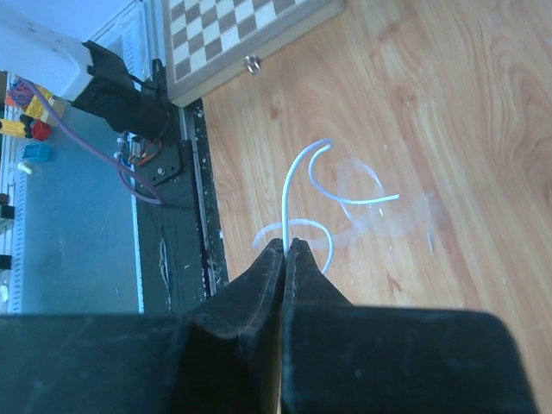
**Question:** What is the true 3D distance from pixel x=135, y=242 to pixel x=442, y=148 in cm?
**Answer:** 45.7 cm

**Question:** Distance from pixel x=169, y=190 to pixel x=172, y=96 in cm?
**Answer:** 14.4 cm

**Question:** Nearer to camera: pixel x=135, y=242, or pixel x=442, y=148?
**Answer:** Pixel x=442, y=148

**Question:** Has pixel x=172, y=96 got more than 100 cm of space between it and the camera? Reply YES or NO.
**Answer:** NO

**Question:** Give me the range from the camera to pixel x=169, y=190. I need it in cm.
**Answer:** 56.5 cm

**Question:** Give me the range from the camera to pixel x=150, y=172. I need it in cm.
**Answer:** 59.1 cm

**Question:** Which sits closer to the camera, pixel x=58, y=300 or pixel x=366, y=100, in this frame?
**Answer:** Pixel x=366, y=100

